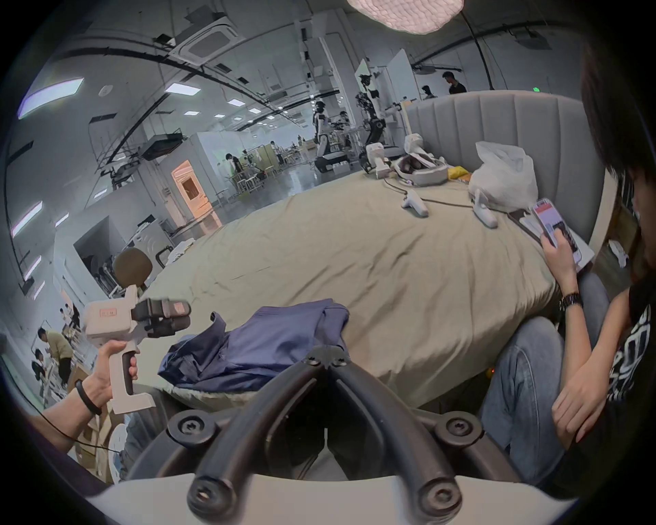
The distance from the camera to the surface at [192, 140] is 192.8 inches.
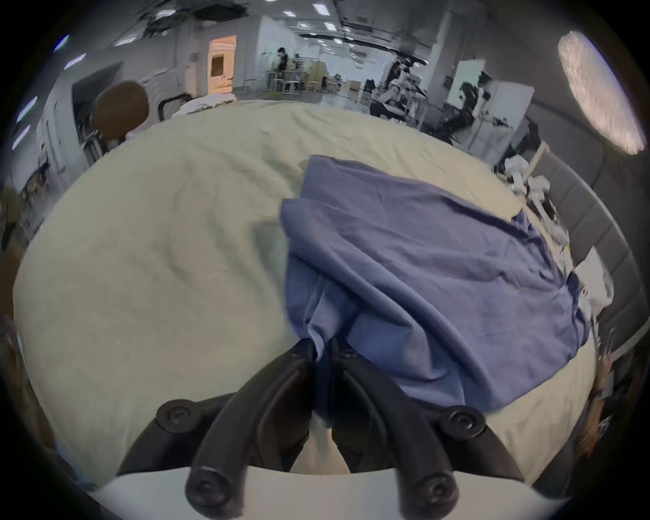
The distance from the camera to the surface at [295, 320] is 4.5 inches.
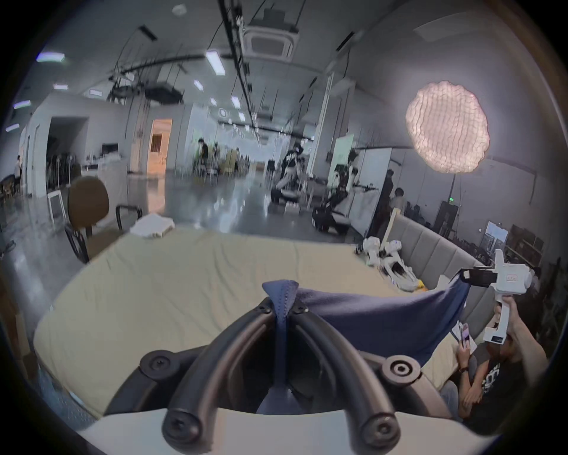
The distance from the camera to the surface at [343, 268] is 38.0 inches.
